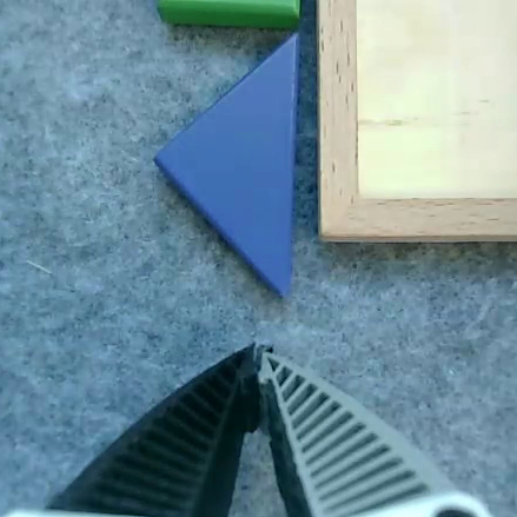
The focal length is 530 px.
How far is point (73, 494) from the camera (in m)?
0.083
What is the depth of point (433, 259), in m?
0.136
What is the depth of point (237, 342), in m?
0.133
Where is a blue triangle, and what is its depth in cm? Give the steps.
Pixel: (232, 159)
Endpoints: (155, 160), (293, 165)
Apparent span = √((293 − 155)² + (165 − 160)²) = 138 px
Physical span ≈ 3.3 cm
Depth = focal length × physical span ÷ apparent span = 530 × 3.3 ÷ 138 = 12.7 cm
